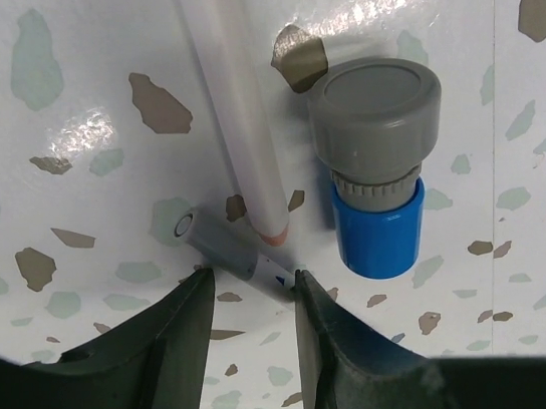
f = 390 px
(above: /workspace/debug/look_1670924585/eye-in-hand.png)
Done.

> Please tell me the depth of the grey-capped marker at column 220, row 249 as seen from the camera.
13cm.
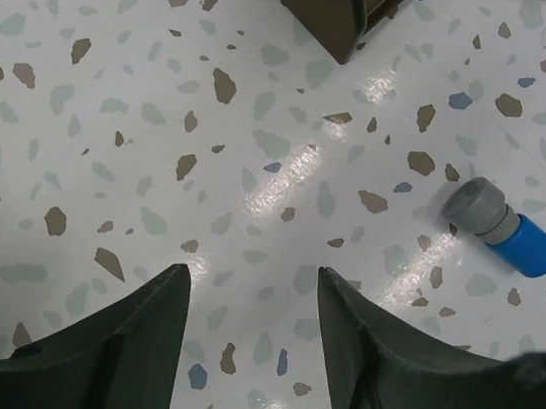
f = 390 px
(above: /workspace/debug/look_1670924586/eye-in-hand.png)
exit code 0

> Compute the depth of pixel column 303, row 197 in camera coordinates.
25cm.
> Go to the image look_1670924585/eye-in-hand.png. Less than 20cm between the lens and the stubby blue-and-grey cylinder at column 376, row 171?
Yes.
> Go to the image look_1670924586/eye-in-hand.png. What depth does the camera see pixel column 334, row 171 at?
25cm.
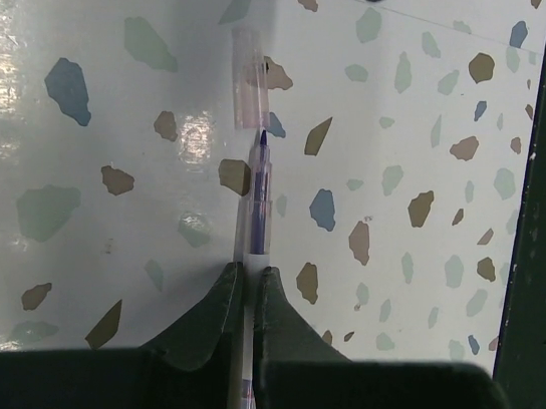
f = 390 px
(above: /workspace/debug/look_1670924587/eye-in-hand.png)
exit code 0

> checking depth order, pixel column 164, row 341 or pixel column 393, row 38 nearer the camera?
Pixel column 164, row 341.
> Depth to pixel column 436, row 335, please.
21cm.
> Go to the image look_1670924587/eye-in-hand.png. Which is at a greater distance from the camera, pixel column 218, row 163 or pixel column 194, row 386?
Pixel column 218, row 163.
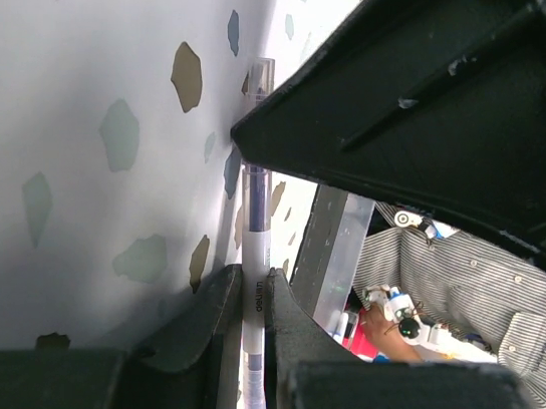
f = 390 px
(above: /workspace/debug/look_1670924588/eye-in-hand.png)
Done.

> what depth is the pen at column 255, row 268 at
13cm.
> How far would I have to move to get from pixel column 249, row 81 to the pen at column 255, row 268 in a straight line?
6cm.
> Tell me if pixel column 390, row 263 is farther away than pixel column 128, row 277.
Yes.
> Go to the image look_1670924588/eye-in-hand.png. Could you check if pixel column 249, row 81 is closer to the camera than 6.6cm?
No.
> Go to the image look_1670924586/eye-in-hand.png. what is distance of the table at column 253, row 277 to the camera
25cm.
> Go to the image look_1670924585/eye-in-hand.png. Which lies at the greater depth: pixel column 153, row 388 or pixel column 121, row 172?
Pixel column 121, row 172.
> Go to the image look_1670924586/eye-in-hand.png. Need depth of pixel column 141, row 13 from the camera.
26cm.
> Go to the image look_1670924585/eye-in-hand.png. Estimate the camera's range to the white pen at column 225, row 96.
11cm.
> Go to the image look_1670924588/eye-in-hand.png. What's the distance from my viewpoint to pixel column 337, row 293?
54cm.
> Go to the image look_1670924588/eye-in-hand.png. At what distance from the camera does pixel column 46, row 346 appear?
7cm.
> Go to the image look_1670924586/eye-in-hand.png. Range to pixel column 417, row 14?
26cm.
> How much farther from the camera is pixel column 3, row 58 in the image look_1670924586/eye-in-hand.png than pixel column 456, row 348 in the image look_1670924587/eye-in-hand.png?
4cm.
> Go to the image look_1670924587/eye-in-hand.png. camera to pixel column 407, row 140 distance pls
18cm.
